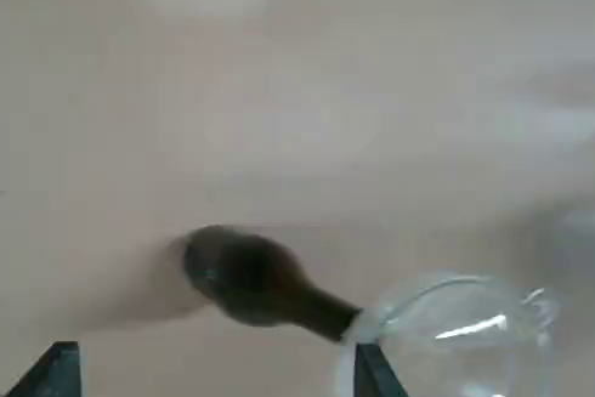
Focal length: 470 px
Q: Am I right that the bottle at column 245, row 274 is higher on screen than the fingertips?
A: Yes.
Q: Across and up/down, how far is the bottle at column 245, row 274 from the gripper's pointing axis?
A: 0.5cm to the right and 5.1cm down.
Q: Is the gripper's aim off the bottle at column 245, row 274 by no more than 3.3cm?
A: No.
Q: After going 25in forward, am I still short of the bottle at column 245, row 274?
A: No.
